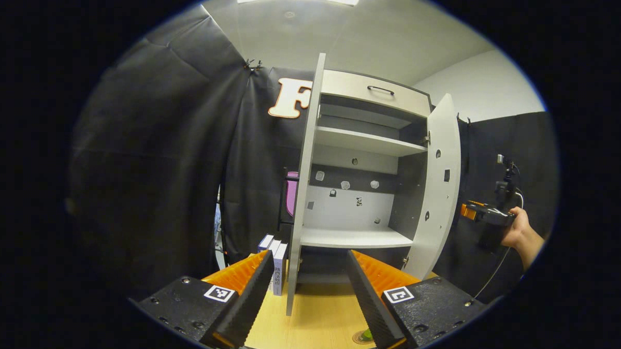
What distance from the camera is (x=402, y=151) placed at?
668 mm

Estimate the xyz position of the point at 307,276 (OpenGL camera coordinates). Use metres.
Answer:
(-0.014, -0.477, -0.561)

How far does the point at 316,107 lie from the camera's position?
28.3cm

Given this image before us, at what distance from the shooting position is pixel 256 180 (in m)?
0.85

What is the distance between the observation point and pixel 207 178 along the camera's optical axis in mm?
635

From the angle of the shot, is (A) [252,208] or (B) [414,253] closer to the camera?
(B) [414,253]

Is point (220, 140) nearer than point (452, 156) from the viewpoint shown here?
No

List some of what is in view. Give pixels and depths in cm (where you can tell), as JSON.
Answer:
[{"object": "round green coaster", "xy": [365, 335]}, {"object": "wooden worktop", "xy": [318, 322]}, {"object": "cabinet", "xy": [361, 162], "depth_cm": 80.2}]

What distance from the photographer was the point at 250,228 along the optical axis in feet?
2.80

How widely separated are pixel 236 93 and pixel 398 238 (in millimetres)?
1139

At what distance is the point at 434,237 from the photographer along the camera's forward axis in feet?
1.33

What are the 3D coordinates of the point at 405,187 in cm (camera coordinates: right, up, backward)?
(45.7, -6.9, -70.4)

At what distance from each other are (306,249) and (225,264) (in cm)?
54.6

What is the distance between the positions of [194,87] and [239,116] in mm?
384

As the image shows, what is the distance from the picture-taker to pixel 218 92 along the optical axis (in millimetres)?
580

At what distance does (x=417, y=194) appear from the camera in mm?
592

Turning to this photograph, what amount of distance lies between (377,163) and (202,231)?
3.078 feet

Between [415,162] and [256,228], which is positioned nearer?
[415,162]
